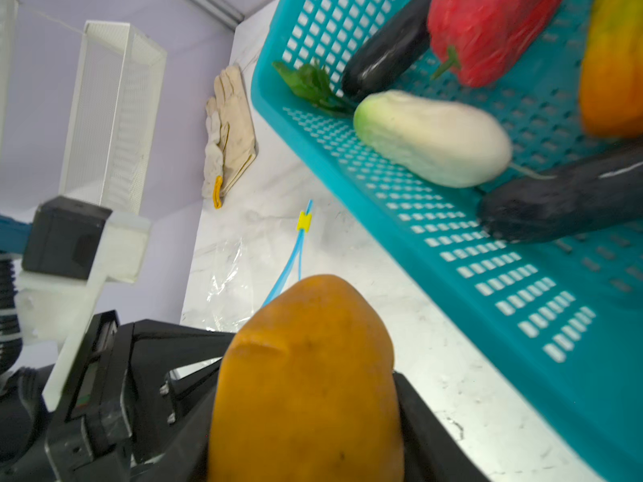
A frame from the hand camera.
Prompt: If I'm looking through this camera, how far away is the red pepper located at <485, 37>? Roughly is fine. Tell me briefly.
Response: 172 millimetres.

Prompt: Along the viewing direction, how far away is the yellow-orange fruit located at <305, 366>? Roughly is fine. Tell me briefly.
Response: 67 millimetres, roughly.

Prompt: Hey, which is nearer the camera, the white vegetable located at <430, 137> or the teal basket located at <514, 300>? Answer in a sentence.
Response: It's the teal basket.

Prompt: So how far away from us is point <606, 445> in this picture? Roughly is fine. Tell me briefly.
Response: About 89 millimetres from the camera.

